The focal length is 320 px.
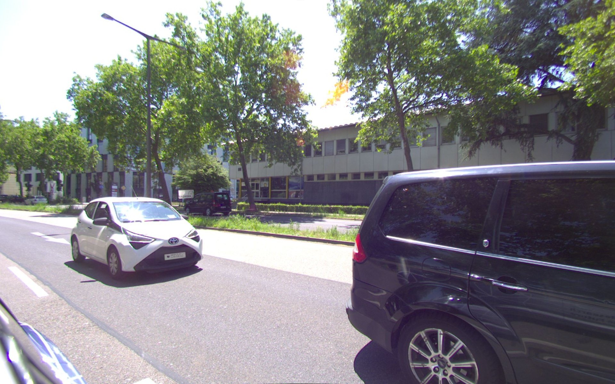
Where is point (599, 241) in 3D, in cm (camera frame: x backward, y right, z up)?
(-173, 160, -26)

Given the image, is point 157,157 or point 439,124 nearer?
point 439,124

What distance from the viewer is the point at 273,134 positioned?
2376 centimetres

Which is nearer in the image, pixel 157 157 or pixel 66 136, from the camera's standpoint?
pixel 157 157

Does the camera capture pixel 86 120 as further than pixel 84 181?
No

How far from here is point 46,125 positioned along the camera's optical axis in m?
61.9

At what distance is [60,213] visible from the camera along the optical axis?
27.6 meters

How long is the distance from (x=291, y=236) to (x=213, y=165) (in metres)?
40.1

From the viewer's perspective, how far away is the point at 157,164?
34.8 meters

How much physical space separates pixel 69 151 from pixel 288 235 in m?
57.2

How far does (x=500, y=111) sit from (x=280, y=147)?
14.3 metres

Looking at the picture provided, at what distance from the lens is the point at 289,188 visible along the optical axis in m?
38.6

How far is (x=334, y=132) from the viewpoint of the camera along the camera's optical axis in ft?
110

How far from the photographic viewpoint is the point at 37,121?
195 feet

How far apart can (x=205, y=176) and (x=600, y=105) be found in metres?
43.7

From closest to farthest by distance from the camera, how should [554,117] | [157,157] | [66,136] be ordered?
1. [554,117]
2. [157,157]
3. [66,136]

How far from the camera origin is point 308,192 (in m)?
36.2

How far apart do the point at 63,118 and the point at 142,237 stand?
70.7 meters

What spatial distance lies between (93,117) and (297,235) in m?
25.6

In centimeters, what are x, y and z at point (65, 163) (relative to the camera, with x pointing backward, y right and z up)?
(-5258, -3899, 439)

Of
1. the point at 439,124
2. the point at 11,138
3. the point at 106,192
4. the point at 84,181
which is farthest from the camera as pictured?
the point at 84,181

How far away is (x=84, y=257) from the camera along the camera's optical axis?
21.9 ft

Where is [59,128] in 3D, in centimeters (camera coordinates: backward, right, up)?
(-6319, -4820, 1209)
